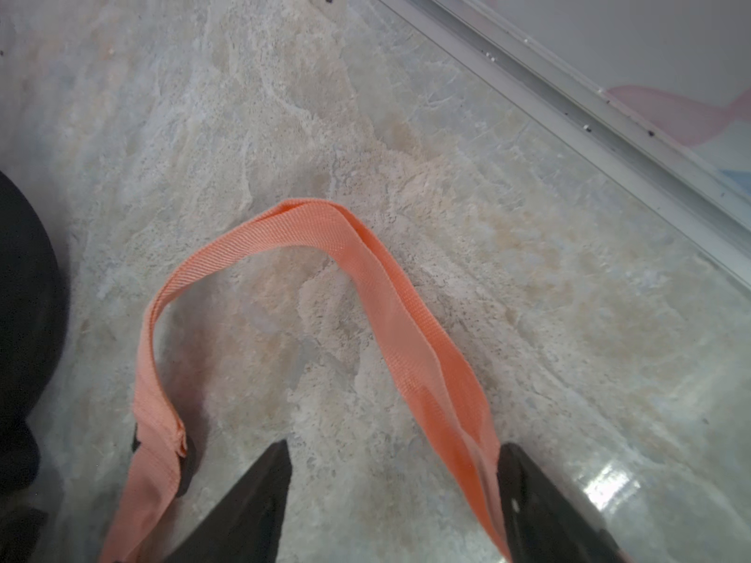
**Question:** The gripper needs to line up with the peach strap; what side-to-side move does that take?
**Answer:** 2.9 centimetres to the left.

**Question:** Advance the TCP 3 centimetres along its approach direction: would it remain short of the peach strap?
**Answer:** Yes.

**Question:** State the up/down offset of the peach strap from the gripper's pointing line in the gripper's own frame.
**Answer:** 4.0 centimetres up.

